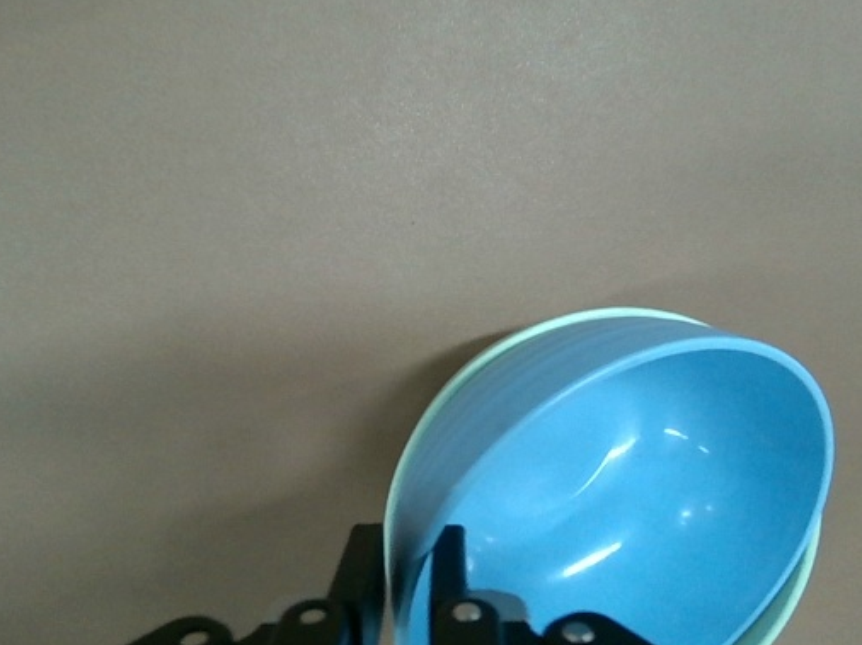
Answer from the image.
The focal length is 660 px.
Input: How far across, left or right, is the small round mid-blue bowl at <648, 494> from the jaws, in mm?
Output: right: 80
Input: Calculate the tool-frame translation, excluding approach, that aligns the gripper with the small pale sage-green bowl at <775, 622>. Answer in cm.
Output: right: 11.7 / down: 4.3
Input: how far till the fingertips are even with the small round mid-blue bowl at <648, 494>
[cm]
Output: 6.6
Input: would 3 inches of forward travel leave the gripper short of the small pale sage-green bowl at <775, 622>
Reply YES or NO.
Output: NO.
